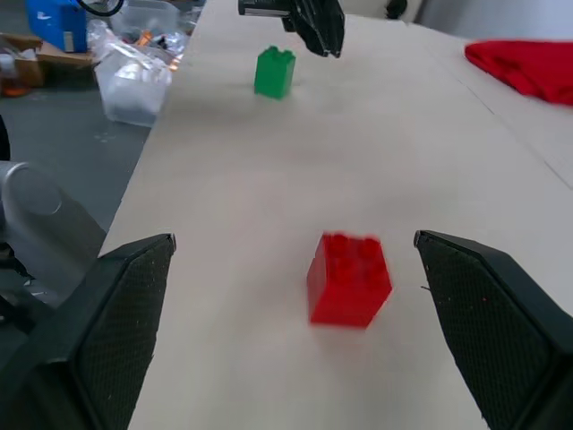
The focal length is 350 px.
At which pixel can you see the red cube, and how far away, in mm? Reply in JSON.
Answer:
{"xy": [348, 279], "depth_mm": 162}

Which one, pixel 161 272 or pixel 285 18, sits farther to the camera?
pixel 285 18

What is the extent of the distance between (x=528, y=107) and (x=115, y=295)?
0.59 meters

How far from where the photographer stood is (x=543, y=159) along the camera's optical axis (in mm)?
374

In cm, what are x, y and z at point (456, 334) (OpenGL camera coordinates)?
(4.1, -2.8, -8.1)

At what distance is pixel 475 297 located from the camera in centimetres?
7.4

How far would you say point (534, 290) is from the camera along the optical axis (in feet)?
0.21

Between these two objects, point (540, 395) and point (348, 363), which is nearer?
point (540, 395)

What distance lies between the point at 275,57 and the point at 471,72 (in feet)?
1.33

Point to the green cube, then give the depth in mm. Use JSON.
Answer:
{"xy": [273, 72], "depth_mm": 347}

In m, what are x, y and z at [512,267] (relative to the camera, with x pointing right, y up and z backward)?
(0.047, -0.011, -0.071)

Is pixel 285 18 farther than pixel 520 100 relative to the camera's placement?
No

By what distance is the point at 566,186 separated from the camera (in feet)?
1.10

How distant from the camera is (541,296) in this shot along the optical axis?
64 millimetres

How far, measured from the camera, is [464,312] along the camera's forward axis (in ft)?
0.26

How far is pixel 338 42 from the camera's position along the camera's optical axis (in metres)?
0.29

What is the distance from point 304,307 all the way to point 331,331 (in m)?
0.02

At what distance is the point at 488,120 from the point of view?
1.419 ft

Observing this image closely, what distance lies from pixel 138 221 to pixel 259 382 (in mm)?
125
